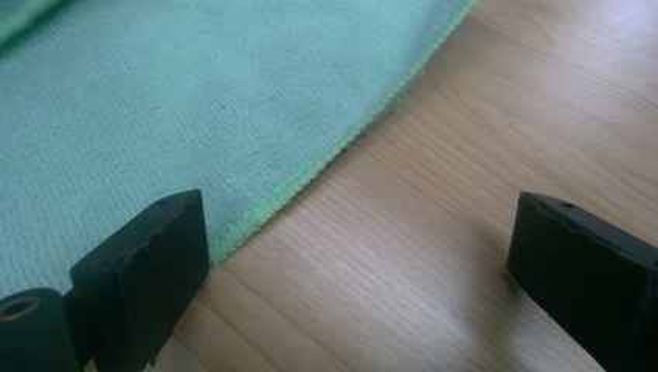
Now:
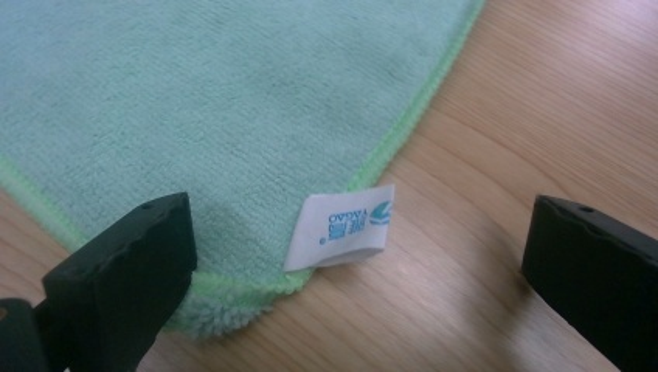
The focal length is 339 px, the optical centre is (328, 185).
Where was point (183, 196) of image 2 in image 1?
on the gripper
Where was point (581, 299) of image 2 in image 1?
on the gripper
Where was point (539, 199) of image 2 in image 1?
on the gripper
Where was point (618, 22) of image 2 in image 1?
out of view
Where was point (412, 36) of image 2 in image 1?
out of view
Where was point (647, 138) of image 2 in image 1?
out of view
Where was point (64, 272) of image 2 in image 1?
on the gripper
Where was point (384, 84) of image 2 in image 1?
out of view
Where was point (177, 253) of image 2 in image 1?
on the gripper
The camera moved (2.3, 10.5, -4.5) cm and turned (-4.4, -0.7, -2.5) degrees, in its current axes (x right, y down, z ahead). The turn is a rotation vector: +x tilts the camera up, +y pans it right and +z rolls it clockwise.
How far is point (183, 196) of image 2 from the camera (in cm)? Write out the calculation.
Same point in image 1: it moves with the camera, so can't triangulate
Depth by eye ≈ 8.0 cm
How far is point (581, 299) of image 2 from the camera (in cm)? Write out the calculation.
Same point in image 1: it moves with the camera, so can't triangulate
Depth by eye ≈ 7.0 cm
